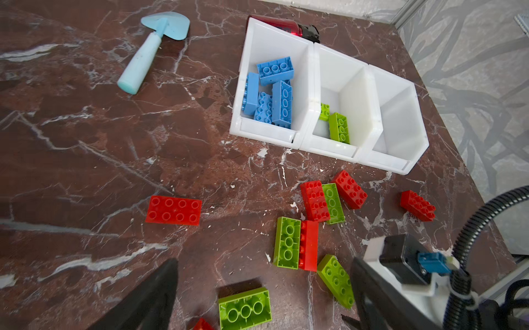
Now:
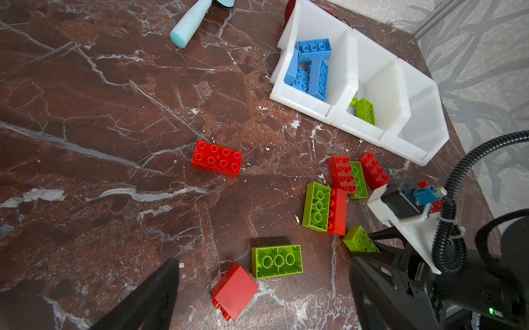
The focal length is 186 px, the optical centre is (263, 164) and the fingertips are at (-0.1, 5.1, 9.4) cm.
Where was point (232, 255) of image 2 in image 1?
[198, 310]
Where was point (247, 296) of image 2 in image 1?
out of view
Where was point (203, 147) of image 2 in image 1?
[157, 204]
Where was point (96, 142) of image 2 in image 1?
[45, 216]
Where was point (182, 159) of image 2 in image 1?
[140, 216]
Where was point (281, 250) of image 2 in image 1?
[248, 299]
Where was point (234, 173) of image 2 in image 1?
[194, 224]
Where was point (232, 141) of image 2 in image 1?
[193, 186]
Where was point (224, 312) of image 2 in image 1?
out of view
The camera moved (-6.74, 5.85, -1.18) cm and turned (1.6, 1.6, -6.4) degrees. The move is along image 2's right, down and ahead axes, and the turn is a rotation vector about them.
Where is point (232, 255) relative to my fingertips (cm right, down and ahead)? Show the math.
Same point in image 1: (198, 310)
Lens distortion: small
With the camera's turn undone = (198, 310) rotated by (-1.6, -1.6, 6.4) degrees = (174, 312)
Parallax in x = 174 - 232 = -58 px
Pixels from centre = 174 - 263 = -89 px
Depth = (focal length * move right - pixels from centre * move ahead) / parallax = (186 * (-6.74) - (-89) * (-1.18)) / (-58) = (-1253.64 - 105.02) / (-58) = -1358.66 / (-58) = 23.4 cm
Right of the camera ~ -4.0 cm
Down from the camera ~ 10.8 cm
Offset = (right, down, depth) - fingertips = (-4.0, 10.8, 23.4) - (-0.1, 5.1, 9.4) = (-3.9, 5.7, 14.0) cm
Is that point where the fingertips would close? no
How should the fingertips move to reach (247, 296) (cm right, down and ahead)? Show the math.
Same point in image 1: out of view, so can't triangulate
Estimated depth ~ 20.2 cm
Right of the camera ~ -1.7 cm
Down from the camera ~ 13.5 cm
Offset = (right, down, depth) - fingertips = (-1.7, 13.5, 20.2) - (-0.1, 5.1, 9.4) = (-1.6, 8.4, 10.8) cm
Is that point where the fingertips would close? no
